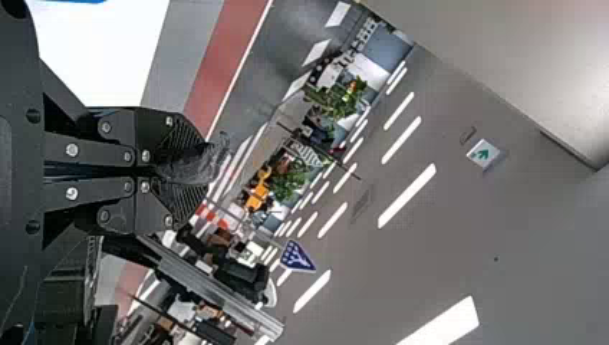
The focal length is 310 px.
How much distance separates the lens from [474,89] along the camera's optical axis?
4.74 m

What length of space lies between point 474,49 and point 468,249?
5.510ft

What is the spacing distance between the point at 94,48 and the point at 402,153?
6.21m

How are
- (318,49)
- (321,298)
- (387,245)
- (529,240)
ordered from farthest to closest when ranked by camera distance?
(318,49) → (321,298) → (387,245) → (529,240)

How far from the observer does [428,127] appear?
5.70 meters

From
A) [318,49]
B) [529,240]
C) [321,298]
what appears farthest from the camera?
[318,49]

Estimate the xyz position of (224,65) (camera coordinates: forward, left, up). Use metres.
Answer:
(2.973, 0.768, 1.016)

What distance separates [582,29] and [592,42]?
0.316 feet

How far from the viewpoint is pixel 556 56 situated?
180.7 centimetres

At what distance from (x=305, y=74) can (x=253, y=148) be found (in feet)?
7.66

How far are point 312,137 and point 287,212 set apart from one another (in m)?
3.06

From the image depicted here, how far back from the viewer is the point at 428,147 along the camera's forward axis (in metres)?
5.06

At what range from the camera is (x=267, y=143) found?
8.88 metres

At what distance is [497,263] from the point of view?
229.1cm

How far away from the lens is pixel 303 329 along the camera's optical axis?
16.984 ft

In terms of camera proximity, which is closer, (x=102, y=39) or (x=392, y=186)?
(x=102, y=39)

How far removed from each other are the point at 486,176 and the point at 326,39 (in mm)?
5565

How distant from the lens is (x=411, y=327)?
9.073 ft

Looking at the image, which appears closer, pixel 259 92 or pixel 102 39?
pixel 102 39

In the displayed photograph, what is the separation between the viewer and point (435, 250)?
10.207 ft

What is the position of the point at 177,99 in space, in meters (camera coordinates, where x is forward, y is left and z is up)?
(2.483, 1.022, 0.573)

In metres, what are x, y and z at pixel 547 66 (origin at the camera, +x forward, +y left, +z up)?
(1.836, -1.449, 0.624)

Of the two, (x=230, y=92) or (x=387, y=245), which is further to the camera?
(x=387, y=245)
